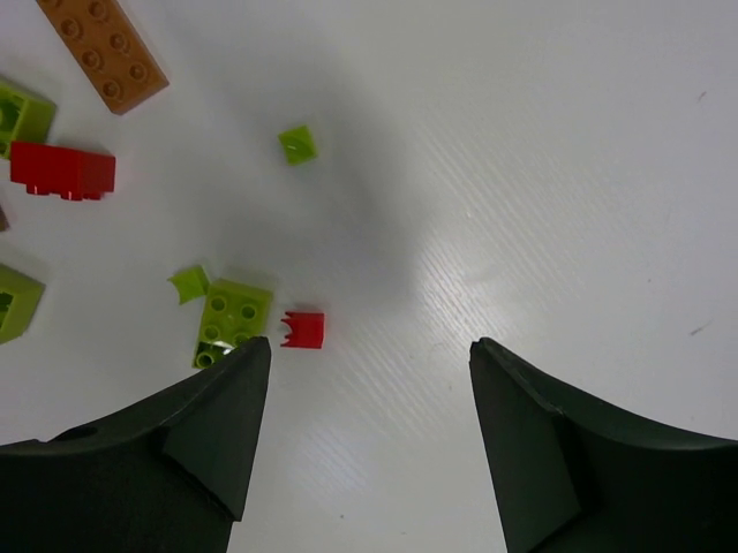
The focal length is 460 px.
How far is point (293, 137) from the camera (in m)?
0.23
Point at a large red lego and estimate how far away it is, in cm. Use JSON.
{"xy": [73, 173], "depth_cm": 21.0}
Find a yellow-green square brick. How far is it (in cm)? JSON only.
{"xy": [236, 308], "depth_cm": 23.7}
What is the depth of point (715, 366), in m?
0.28
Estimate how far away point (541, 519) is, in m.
0.09
